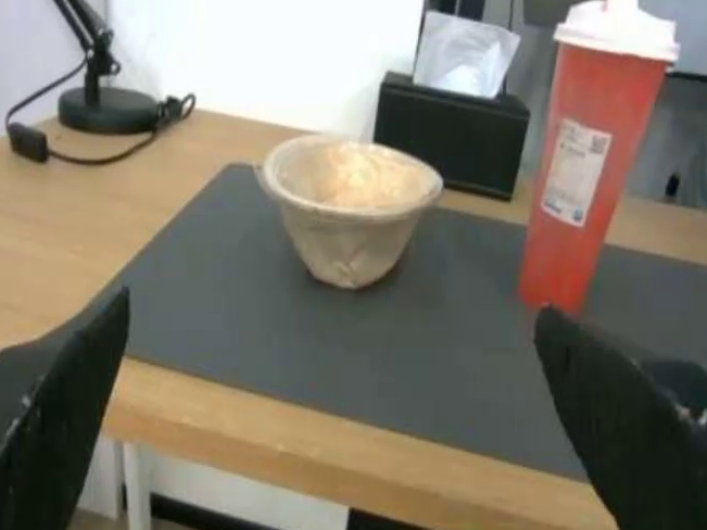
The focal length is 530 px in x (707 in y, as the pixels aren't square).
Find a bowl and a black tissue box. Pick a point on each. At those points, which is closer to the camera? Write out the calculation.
Bowl: at (365, 225), depth ≈ 39.3 cm
Black tissue box: at (470, 138), depth ≈ 71.2 cm
Compare the depths: 39.3 < 71.2
Answer: bowl
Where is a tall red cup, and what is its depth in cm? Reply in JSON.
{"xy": [618, 51], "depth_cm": 37.2}
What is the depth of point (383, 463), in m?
0.297
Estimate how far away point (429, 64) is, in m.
0.737
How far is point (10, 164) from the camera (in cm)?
59.6
